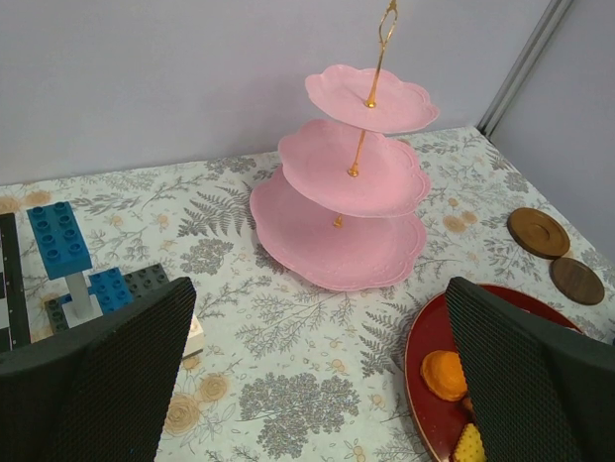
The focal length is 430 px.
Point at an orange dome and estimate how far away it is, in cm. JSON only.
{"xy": [441, 370], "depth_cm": 49.3}
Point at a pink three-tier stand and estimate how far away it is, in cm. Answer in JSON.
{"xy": [339, 224], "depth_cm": 63.7}
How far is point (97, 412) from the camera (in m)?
0.08
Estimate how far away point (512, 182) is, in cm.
82.8
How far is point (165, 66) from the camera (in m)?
0.54
